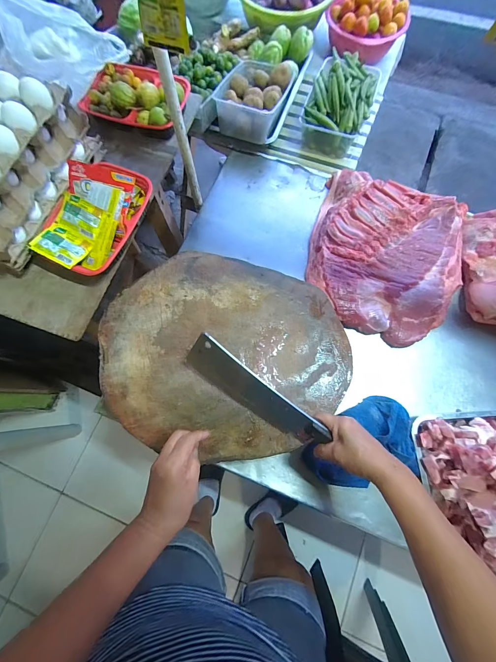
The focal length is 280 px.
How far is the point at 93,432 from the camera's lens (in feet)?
4.025

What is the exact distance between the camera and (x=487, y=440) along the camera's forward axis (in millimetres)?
521

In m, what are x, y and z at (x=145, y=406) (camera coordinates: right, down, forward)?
(-0.183, 0.135, 0.505)

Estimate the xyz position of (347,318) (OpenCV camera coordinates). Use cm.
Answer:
(21.8, -2.7, 62.2)

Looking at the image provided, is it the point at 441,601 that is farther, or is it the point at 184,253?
the point at 184,253

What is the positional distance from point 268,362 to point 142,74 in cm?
67.8

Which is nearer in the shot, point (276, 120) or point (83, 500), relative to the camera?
point (276, 120)

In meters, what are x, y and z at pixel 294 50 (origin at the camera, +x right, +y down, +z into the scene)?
(0.130, -0.783, 0.789)

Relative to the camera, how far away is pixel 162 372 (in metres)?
0.521

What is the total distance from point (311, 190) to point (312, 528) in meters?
1.211

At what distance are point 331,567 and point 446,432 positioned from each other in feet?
2.930

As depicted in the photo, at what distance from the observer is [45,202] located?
1.640 feet

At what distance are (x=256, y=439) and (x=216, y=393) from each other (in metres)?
0.106

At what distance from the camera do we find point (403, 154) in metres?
1.798

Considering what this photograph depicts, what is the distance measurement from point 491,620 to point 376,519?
27.2 centimetres

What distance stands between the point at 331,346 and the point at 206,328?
0.243 meters

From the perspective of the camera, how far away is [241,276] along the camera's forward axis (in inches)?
22.66

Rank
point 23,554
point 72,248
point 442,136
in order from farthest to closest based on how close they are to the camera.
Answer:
point 442,136, point 23,554, point 72,248

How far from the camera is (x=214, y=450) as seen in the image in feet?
1.587

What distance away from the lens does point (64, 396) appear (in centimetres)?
123.9

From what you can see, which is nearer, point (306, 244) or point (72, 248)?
point (72, 248)

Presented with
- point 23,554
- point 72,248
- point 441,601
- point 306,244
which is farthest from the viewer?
point 23,554

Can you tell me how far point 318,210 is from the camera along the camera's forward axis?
71.1 centimetres
